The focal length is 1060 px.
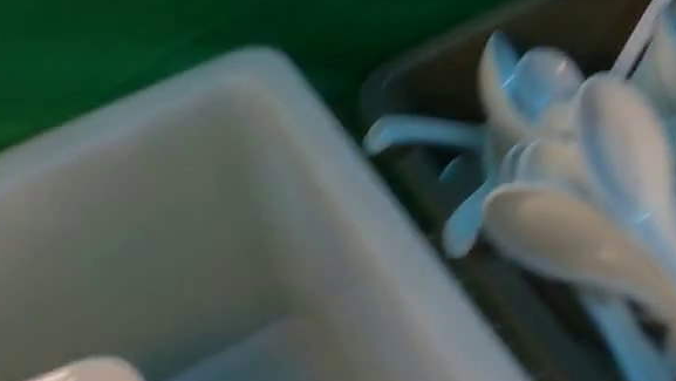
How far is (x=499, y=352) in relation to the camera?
0.36 metres

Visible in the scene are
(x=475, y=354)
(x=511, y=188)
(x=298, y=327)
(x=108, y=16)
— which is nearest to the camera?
(x=475, y=354)

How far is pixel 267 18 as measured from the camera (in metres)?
0.55

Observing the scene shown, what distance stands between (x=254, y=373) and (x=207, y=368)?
0.094 ft

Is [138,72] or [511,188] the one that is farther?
[138,72]

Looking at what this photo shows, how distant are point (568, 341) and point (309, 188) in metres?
0.14

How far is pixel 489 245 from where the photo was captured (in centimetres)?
46.8

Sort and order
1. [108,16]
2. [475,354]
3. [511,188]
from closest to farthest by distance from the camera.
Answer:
[475,354], [511,188], [108,16]

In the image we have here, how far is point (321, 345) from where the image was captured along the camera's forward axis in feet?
1.89

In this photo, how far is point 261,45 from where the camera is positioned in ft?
1.82

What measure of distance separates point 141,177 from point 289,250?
89mm

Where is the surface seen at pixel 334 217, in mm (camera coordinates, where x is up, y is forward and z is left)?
(-12, 462, 1)

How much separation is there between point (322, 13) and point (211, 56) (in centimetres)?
6.2

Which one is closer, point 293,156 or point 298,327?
point 293,156

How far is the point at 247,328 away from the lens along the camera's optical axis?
0.60 meters

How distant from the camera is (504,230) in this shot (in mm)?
464

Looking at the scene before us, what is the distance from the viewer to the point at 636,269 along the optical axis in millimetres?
447

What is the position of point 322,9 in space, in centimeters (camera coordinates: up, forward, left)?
(9.4, 56.0, 0.8)

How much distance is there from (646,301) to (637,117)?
3.19 inches

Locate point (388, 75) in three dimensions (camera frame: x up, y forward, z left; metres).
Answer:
(0.063, 0.579, -0.027)

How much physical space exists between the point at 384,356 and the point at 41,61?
211 millimetres

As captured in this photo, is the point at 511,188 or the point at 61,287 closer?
the point at 511,188

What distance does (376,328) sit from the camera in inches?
18.14
